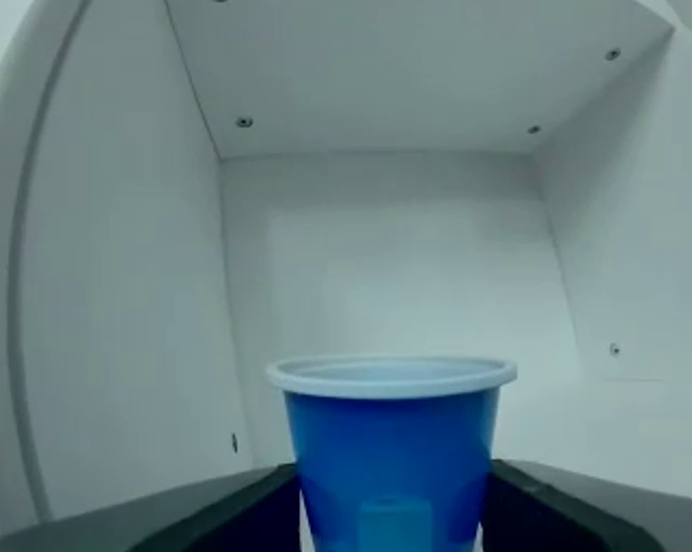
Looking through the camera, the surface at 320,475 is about 3.0 inches away.
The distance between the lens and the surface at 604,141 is 10.6 inches.
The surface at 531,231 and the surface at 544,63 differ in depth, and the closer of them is the surface at 544,63.
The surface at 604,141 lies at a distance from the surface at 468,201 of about 6.5 inches.
